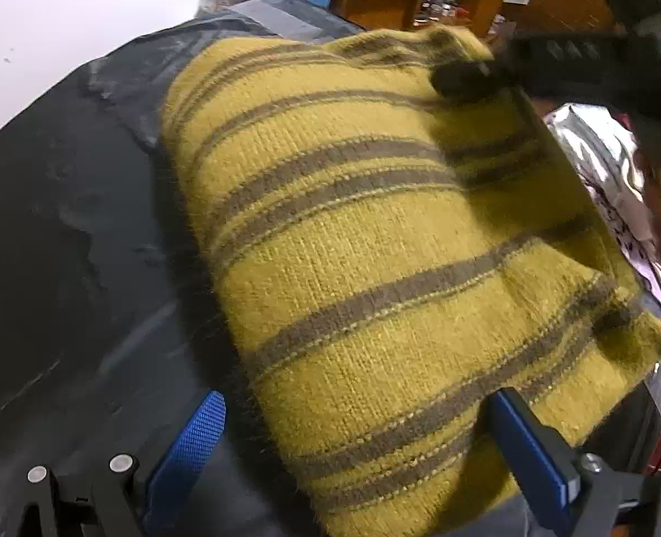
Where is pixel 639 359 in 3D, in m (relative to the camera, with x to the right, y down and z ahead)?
(0.146, 0.041, 0.107)

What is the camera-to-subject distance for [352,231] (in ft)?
0.372

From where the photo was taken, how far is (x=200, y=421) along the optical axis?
94 millimetres

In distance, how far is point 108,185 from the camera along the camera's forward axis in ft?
0.665

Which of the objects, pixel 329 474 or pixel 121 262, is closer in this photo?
pixel 329 474

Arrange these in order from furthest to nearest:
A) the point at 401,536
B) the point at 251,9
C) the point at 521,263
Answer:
the point at 251,9 → the point at 521,263 → the point at 401,536

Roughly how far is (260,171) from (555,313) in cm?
13.2

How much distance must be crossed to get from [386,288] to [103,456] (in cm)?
16.6

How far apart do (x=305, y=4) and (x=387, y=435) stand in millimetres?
530

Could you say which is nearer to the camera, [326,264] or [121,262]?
[326,264]

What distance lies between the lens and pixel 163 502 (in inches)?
2.47

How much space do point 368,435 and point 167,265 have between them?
0.143m

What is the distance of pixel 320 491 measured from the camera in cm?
9.8

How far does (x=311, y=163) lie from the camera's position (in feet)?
0.394

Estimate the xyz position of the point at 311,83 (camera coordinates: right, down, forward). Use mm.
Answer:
(-10, -87, 142)

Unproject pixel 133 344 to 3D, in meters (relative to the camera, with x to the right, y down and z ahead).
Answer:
(-0.105, 0.038, 0.154)

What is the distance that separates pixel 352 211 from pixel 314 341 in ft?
0.149

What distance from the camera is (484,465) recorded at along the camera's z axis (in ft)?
0.315

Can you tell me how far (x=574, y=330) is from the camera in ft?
0.387

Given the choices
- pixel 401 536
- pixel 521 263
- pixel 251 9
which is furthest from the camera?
pixel 251 9

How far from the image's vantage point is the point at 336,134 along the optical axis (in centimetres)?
12.6

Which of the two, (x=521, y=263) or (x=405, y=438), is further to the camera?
(x=521, y=263)

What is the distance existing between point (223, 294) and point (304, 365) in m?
0.045
